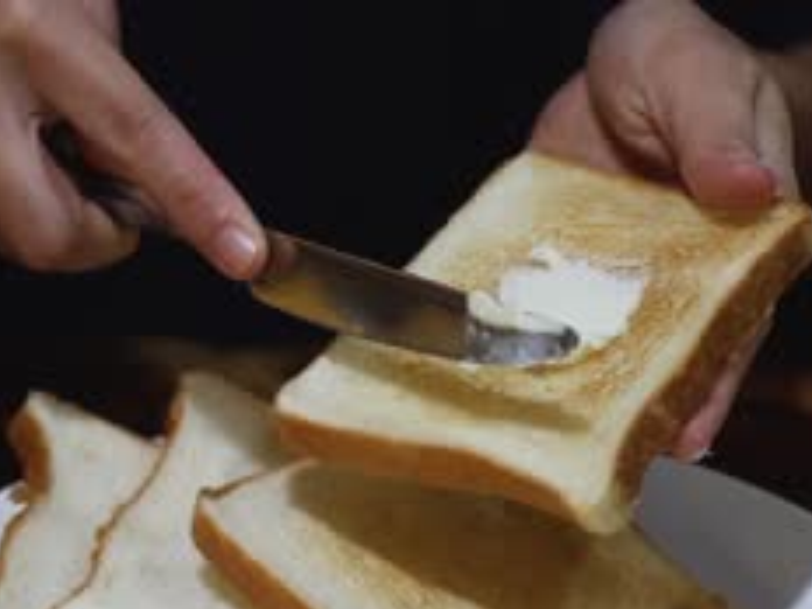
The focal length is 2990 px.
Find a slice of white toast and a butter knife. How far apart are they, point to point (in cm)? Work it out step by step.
Slice of white toast: pixel (463, 603), depth: about 69.0 cm
Butter knife: pixel (341, 281), depth: about 66.3 cm
Difference in the image plane: about 7.8 cm
Depth difference = 69.0 - 66.3 = 2.7 cm
Distance = sqrt(difference in the image plane^2 + depth difference^2) = sqrt(7.8^2 + 2.7^2) = 8.3 cm
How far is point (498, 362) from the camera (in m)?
0.666
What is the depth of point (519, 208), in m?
0.752
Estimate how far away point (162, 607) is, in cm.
68.3
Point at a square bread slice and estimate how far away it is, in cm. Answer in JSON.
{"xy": [579, 393], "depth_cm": 66.8}
